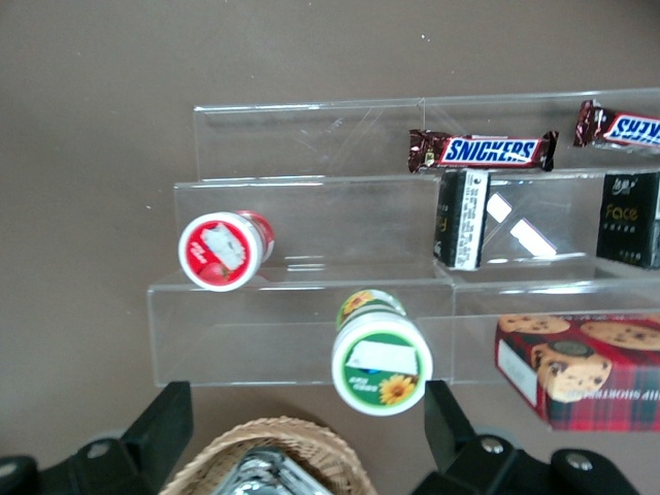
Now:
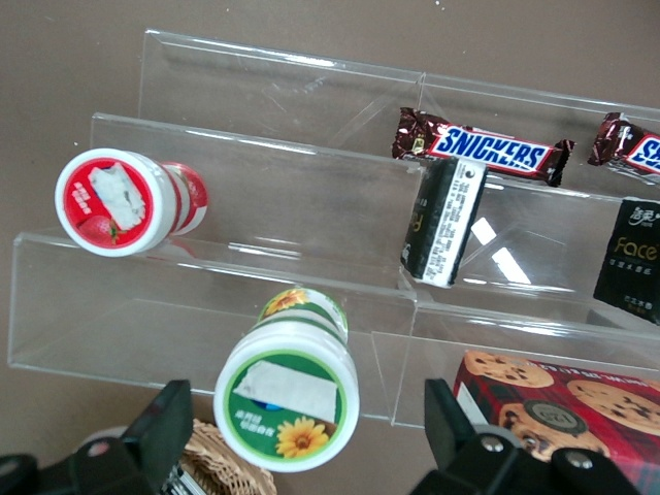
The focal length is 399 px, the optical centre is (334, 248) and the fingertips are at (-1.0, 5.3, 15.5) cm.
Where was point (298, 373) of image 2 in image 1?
[387, 345]
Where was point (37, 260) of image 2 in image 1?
[166, 303]
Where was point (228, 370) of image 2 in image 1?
[340, 351]
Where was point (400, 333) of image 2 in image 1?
[445, 312]
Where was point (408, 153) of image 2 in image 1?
[422, 166]
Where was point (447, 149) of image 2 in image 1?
[453, 157]
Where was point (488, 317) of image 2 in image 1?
[513, 287]
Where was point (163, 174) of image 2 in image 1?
[251, 224]
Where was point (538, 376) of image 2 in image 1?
[558, 325]
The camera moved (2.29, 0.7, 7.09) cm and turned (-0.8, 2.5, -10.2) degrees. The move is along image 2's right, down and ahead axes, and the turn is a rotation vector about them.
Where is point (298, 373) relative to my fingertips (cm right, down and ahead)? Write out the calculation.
Match in image 1: (387, 345)
Lens distortion: small
Without the rotation = (387, 345) rotated by (0.8, -2.5, 10.2) degrees = (352, 345)
Shift in x = 352 - 298 = 54 px
Pixels from centre = 352 - 334 = 18 px
Depth = (focal length * move right - pixels from centre * move ahead) / shift = (399 * 2.29 - 18 * 7.09) / 54 = (913.71 - 127.62) / 54 = 786.09 / 54 = 14.6 cm
Right of the camera = (x - centre x) * depth / focal length = (298 - 334) * 14.6 / 399 = -1.3 cm
Down from the camera = (y - centre y) * depth / focal length = (373 - 248) * 14.6 / 399 = 4.6 cm
Offset = (right, down, depth) - fingertips = (-1.3, 4.6, 14.6) - (-1.0, 5.3, 15.5) = (-0.3, -0.7, -0.9) cm
Between the fingers? yes
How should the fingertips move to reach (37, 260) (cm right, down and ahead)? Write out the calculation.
Match in image 1: (166, 303)
Lens distortion: small
Without the rotation = (166, 303) rotated by (0.8, -2.5, 10.2) degrees = (139, 266)
Shift in x = 139 - 37 = 102 px
Pixels from centre = 139 - 334 = -195 px
Depth = (focal length * move right - pixels from centre * move ahead) / shift = (399 * 2.29 - (-195) * 7.09) / 102 = (913.71 - (-1382.55)) / 102 = 2296.26 / 102 = 22.5 cm
Right of the camera ~ -17.0 cm
Down from the camera ~ 0.7 cm
Offset = (right, down, depth) - fingertips = (-17.0, 0.7, 22.5) - (-1.0, 5.3, 15.5) = (-16.0, -4.6, 7.0) cm
Between the fingers? no
